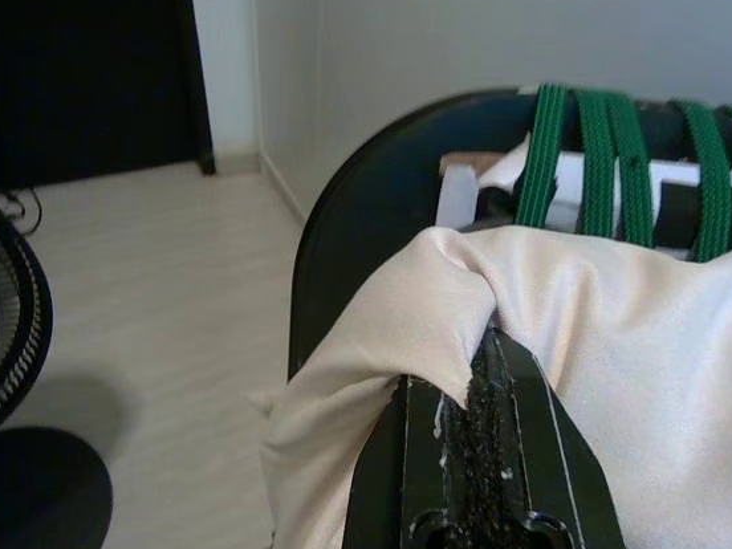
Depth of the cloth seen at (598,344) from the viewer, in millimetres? 106 mm
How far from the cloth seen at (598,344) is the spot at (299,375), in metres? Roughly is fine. 0.06 m
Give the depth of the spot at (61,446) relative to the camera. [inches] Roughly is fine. 35 in
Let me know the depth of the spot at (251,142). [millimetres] 1333 mm
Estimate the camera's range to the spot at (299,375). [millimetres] 122 mm
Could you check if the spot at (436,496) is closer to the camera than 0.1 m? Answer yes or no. Yes
